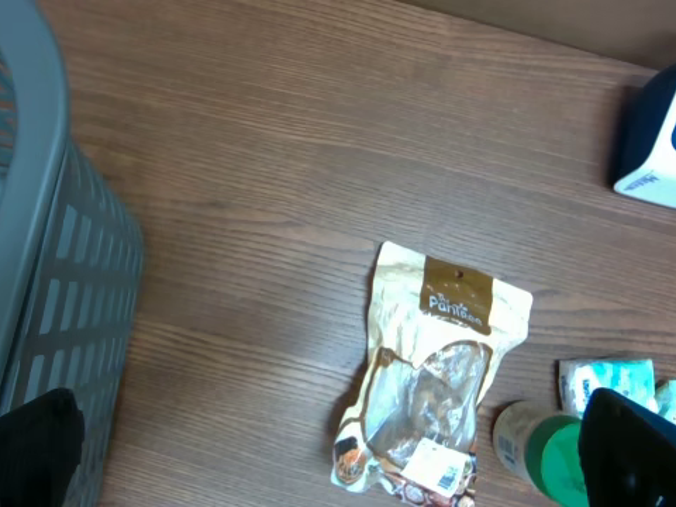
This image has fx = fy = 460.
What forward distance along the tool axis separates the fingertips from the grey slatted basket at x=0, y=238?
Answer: approx. 2.8 inches
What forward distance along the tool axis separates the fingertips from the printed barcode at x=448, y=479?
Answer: approx. 7.6 inches
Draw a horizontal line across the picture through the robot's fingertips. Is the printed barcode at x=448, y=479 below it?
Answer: yes
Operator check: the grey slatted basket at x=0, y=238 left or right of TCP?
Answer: left
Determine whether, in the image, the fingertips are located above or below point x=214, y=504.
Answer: above
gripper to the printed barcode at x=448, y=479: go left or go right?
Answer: right
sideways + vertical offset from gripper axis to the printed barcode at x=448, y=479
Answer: right: 4.7 inches and down: 10.6 inches
